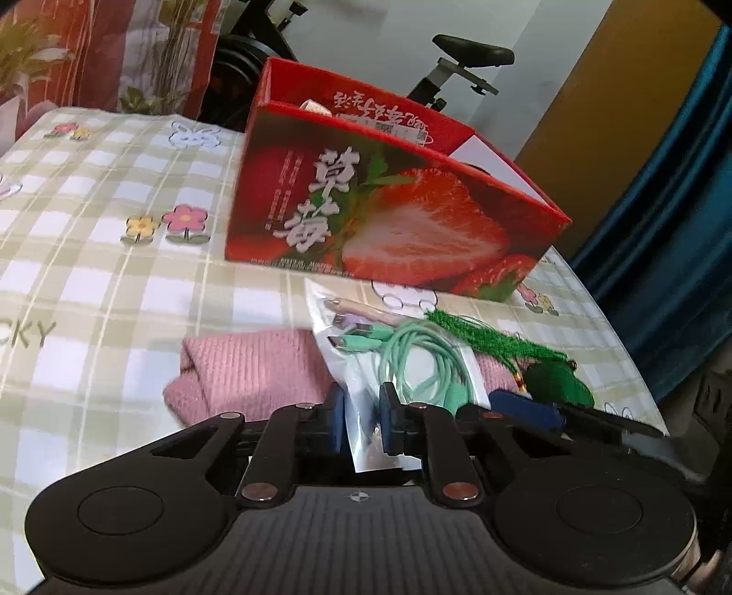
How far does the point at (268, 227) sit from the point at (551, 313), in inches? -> The distance is about 14.9 inches.
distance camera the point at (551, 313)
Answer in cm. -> 41.8 centimetres from the camera.
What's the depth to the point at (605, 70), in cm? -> The camera is 47.9 centimetres from the point at (605, 70).
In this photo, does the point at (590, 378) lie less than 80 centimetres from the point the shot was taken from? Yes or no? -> Yes.
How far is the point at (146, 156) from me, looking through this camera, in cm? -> Approximately 30.2 centimetres.
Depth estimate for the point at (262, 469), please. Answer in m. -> Close to 0.067 metres.
